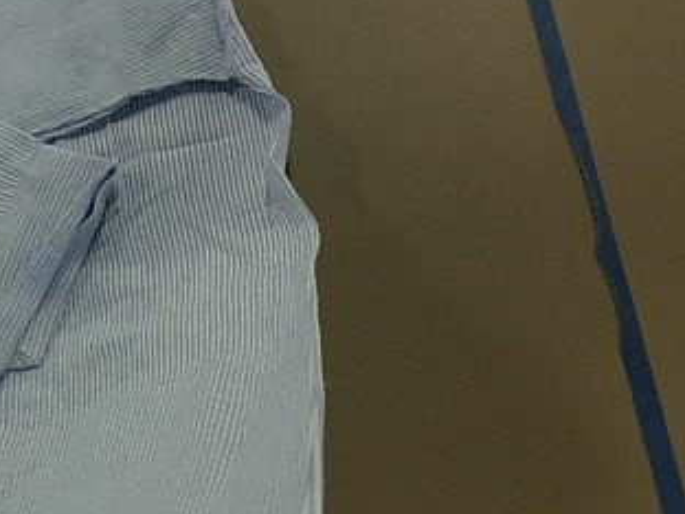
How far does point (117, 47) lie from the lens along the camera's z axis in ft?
1.52

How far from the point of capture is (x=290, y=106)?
0.46 m

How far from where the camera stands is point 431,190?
0.45 metres

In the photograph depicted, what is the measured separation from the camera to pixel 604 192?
44.5 cm

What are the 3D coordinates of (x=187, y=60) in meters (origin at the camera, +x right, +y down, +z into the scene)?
(-0.070, -0.089, 0.461)

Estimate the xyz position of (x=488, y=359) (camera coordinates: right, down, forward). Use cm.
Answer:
(5.9, 4.2, 42.5)

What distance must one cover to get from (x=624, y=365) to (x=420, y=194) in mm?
108

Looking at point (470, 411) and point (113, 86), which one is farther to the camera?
point (113, 86)

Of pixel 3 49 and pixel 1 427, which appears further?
pixel 3 49

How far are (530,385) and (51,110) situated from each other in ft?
0.79

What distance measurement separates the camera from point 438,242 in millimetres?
439

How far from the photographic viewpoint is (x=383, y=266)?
1.433 ft

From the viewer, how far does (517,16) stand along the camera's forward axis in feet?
1.53

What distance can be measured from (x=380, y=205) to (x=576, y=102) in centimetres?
9.5

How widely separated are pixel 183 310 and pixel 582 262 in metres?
0.17

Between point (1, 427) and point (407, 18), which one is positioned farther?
point (407, 18)

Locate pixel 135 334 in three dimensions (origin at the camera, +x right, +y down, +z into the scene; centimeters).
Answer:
(-8.8, 3.3, 42.2)

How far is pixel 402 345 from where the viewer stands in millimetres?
427

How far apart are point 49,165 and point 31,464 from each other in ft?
0.44

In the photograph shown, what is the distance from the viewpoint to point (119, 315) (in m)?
0.43

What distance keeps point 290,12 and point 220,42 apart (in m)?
0.04
